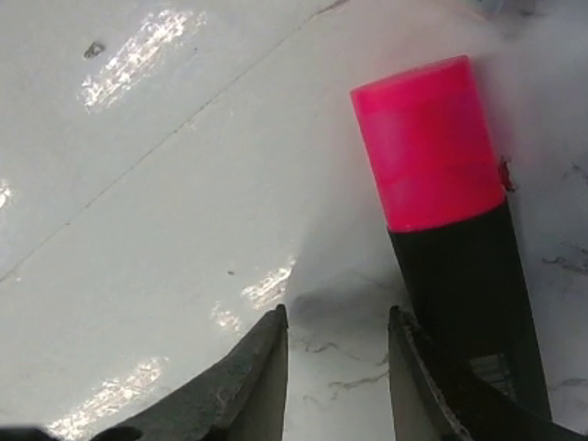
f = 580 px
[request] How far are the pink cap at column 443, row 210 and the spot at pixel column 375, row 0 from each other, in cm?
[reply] 4.9
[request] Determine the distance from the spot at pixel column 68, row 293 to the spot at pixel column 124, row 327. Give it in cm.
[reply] 1.9
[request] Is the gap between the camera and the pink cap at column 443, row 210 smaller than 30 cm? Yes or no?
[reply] yes
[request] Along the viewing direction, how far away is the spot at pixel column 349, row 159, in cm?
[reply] 14.0
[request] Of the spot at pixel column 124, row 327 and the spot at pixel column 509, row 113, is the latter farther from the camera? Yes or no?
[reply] no
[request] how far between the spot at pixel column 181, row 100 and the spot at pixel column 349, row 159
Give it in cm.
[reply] 4.4
